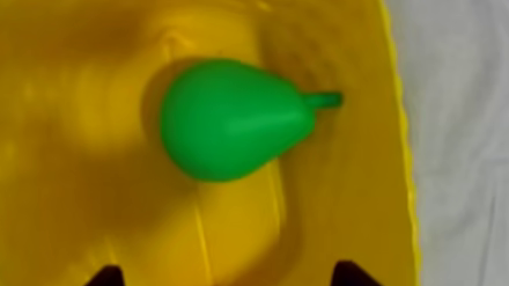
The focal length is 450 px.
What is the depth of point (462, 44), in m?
0.286
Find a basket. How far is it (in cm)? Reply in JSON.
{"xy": [30, 148], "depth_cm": 22.2}
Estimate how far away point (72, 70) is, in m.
0.248
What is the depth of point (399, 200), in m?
0.188
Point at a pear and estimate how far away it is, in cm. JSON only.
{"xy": [233, 119], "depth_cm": 22.2}
